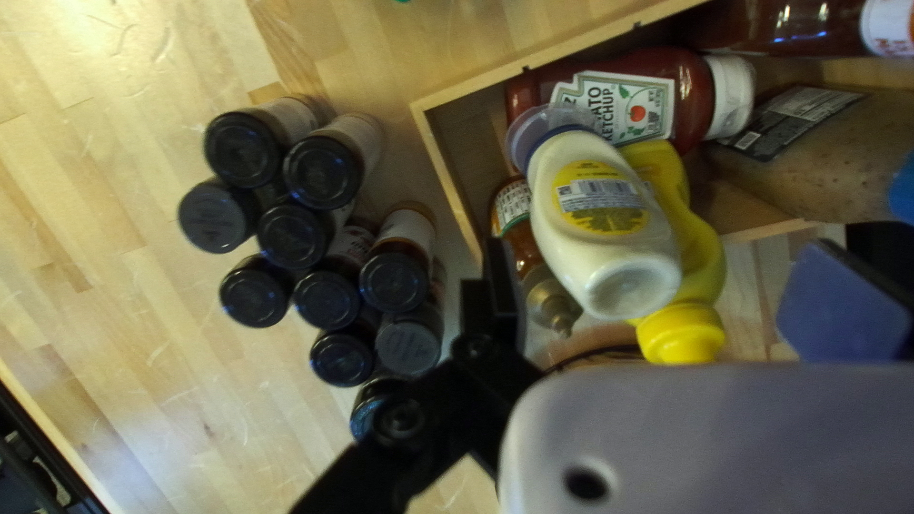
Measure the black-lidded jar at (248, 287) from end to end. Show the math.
Physical size ~ 4.4 cm
Edge pixels: (226, 275), (287, 310)
Size in the image = sqrt((287 - 226)**2 + (310 - 275)**2) = 70 px
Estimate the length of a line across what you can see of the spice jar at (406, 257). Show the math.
Physical size ~ 3.9 cm
Edge pixels: (369, 253), (430, 261)
Size in the image = sqrt((430 - 369)**2 + (261 - 253)**2) = 62 px
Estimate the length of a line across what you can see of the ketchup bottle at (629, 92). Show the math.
Physical size ~ 5.7 cm
Edge pixels: (622, 144), (635, 50)
Size in the image = sqrt((635 - 622)**2 + (144 - 50)**2) = 95 px
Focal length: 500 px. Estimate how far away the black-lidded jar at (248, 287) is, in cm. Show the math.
Distance from the camera = focal length * physical size / size in the image = 500 * 4.4 / 70 = 31.4 cm
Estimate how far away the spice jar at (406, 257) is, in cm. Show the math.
Distance from the camera = focal length * physical size / size in the image = 500 * 3.9 / 62 = 31.5 cm
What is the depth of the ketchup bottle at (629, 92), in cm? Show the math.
Distance from the camera = focal length * physical size / size in the image = 500 * 5.7 / 95 = 30.0 cm
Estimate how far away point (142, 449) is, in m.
0.515
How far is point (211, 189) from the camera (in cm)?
29.0
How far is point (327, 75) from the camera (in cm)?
36.9
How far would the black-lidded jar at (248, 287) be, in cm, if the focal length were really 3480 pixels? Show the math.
Distance from the camera = focal length * physical size / size in the image = 3480 * 4.4 / 70 = 218.7 cm
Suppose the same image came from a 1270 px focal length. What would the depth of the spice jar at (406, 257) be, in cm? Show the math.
Distance from the camera = focal length * physical size / size in the image = 1270 * 3.9 / 62 = 79.9 cm
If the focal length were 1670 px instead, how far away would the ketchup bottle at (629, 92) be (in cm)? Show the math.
Distance from the camera = focal length * physical size / size in the image = 1670 * 5.7 / 95 = 100.2 cm
